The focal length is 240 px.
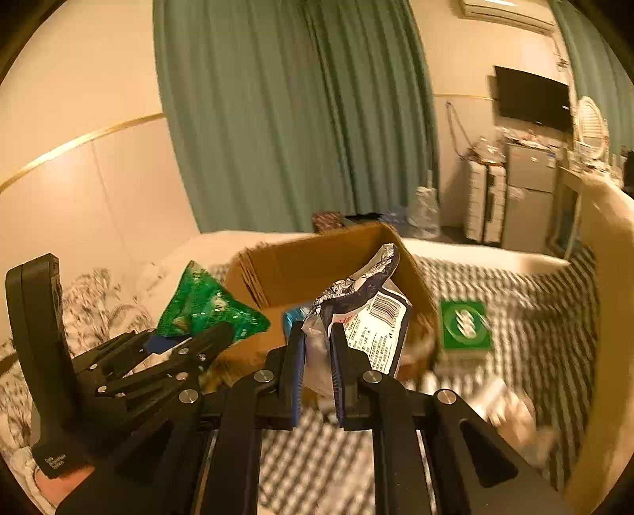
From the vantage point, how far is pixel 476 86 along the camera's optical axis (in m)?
1.154

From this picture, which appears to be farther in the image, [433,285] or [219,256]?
[219,256]

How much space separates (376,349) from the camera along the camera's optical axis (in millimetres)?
133

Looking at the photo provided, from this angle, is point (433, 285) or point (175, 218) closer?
point (433, 285)

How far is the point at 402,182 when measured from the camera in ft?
6.012

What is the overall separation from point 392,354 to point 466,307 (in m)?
0.226

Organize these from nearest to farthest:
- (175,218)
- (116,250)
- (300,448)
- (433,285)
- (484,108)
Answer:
(300,448) → (433,285) → (116,250) → (175,218) → (484,108)

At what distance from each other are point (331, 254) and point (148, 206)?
71.7 centimetres

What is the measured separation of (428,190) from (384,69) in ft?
3.376

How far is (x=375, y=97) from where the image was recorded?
4.966 ft

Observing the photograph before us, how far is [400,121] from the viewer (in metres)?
1.534

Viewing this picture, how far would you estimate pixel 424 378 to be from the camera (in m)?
0.289

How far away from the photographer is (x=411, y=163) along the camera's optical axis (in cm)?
170.7

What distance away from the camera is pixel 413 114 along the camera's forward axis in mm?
1493

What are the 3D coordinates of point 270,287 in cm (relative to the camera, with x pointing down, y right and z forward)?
(3.8, -8.6, 43.7)

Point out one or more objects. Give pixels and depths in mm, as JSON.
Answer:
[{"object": "crumpled white-and-navy packet", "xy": [377, 317], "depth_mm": 145}]

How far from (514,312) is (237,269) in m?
0.491

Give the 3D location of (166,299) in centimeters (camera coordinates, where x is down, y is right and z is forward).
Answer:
(9.6, -43.4, 60.2)
